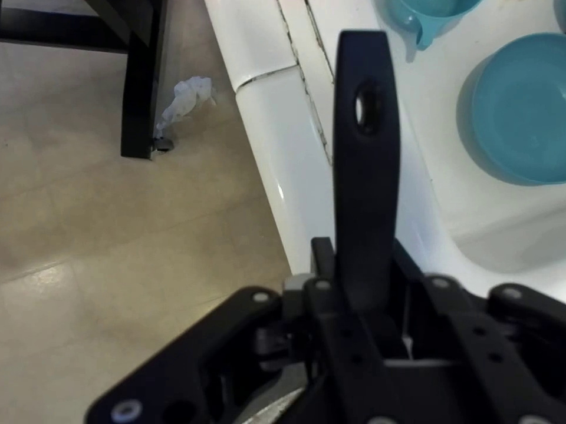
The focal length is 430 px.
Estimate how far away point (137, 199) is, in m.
1.23
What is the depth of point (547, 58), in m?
0.43
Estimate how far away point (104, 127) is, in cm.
123.5
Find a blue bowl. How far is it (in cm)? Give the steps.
Position in the image: (549, 100)
Opposite edges: (548, 33), (548, 184)
Size in pixels = 184 − 33 = 151 px
True size ≈ 14.5 cm
Distance = focal length × true size ÷ size in pixels = 430 × 14.5 ÷ 151 = 41.3 cm
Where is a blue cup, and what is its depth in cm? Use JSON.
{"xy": [423, 16], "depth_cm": 38.8}
